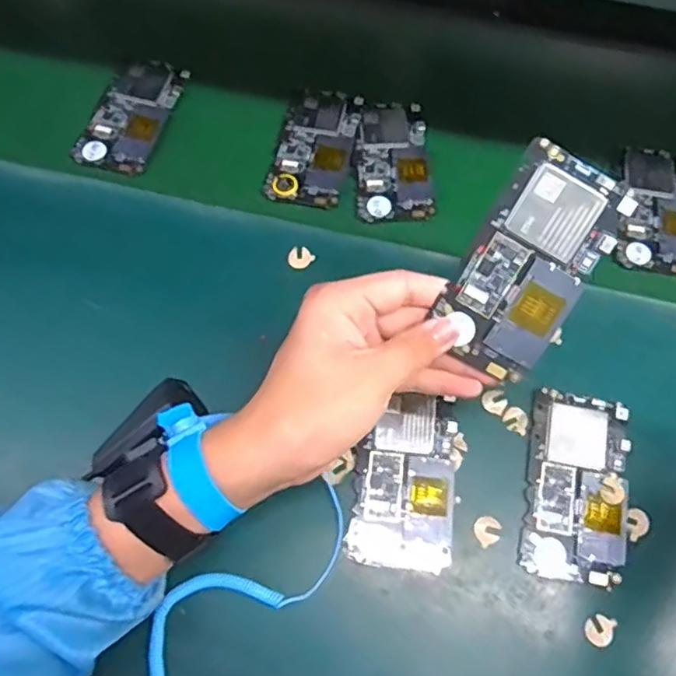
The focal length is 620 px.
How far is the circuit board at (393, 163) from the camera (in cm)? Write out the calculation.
Edge pixels: (392, 103), (392, 221)
Physical span ≈ 10.2 cm
Apparent span = 221 - 103 = 118 px
Depth = focal length * physical span / apparent span = 620 * 10.2 / 118 = 53.6 cm
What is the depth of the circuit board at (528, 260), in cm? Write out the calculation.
Edge pixels: (590, 163), (471, 366)
Physical span ≈ 13.1 cm
Apparent span = sqrt((590 - 471)^2 + (366 - 163)^2) = 235 px
Depth = focal length * physical span / apparent span = 620 * 13.1 / 235 = 34.6 cm
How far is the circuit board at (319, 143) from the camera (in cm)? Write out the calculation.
Edge pixels: (324, 92), (302, 205)
Physical span ≈ 10.0 cm
Apparent span = sqrt((324 - 302)^2 + (205 - 92)^2) = 115 px
Depth = focal length * physical span / apparent span = 620 * 10.0 / 115 = 53.9 cm
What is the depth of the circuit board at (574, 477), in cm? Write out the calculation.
Edge pixels: (588, 397), (570, 583)
Physical span ≈ 12.8 cm
Apparent span = sqrt((588 - 570)^2 + (583 - 397)^2) = 187 px
Depth = focal length * physical span / apparent span = 620 * 12.8 / 187 = 42.4 cm
